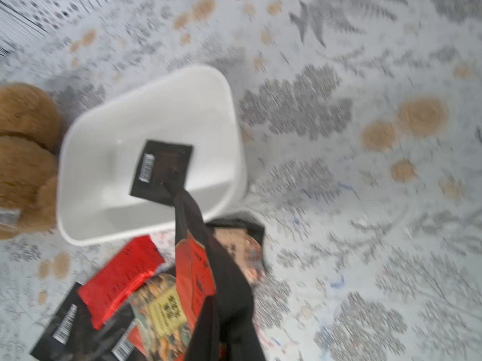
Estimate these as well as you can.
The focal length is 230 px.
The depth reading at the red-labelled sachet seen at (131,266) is 0.281m.
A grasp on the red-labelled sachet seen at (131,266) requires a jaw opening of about 0.048m.
